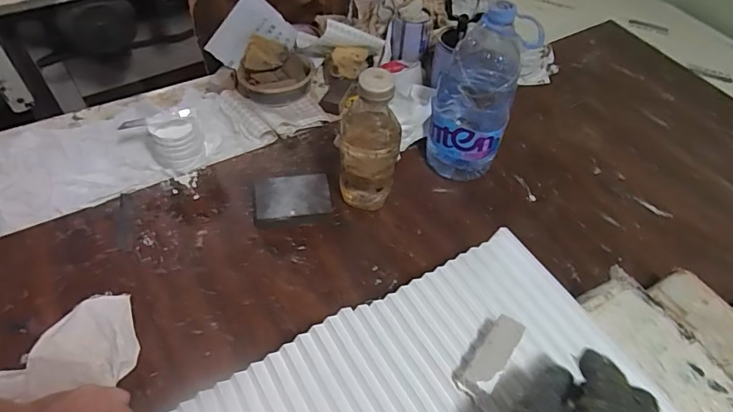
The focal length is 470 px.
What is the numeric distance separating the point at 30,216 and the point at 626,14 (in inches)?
47.55

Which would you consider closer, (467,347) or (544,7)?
(467,347)

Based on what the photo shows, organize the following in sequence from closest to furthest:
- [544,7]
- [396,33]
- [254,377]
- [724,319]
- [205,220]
1. [254,377]
2. [724,319]
3. [205,220]
4. [396,33]
5. [544,7]

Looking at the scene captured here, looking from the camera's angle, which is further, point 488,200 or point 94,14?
point 94,14

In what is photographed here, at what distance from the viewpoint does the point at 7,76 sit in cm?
112.7

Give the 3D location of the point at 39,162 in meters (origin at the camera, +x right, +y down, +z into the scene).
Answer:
(-0.494, -0.066, 0.705)

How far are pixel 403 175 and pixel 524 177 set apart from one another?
0.184 meters

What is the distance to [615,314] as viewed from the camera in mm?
458

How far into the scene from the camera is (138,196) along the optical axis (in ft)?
2.136

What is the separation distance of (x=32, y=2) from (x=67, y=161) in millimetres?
595

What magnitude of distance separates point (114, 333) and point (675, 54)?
111.7 cm

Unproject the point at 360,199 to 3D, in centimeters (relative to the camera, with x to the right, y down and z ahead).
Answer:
(-0.8, -0.8, 63.4)

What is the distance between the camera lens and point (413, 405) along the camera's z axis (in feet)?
1.264

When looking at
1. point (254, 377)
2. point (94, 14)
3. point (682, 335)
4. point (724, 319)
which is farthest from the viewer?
point (94, 14)

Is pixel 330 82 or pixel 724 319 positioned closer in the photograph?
pixel 724 319

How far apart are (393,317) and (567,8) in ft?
3.088

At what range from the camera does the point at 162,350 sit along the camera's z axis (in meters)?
0.520

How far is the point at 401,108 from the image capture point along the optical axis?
2.040ft

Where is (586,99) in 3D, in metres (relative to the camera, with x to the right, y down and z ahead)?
(0.394, -0.191, 0.836)

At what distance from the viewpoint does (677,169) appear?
2.379 feet

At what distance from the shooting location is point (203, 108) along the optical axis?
79.5 cm

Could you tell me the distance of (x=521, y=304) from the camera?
1.480ft

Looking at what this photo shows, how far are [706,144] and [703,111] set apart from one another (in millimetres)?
90
